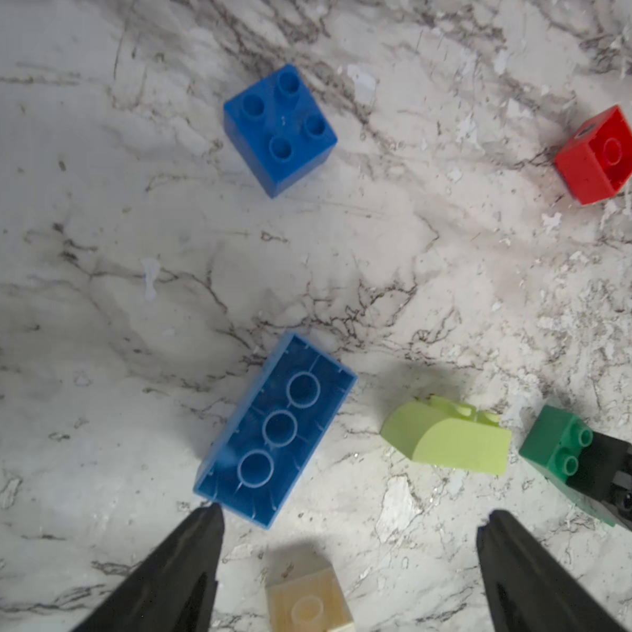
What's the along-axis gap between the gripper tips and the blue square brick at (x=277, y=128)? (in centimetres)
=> Ignoring sideways offset, the blue square brick at (x=277, y=128) is ahead of the fingertips along the gripper's pointing direction by 8.7 cm.
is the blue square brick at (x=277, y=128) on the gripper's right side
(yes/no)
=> no
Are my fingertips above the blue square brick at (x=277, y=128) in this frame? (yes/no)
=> No.
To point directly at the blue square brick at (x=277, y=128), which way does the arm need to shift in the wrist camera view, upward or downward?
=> To point right at the blue square brick at (x=277, y=128), the image-frame shift for the gripper is up.
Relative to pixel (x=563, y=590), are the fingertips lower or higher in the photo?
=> The fingertips are higher in the photo.
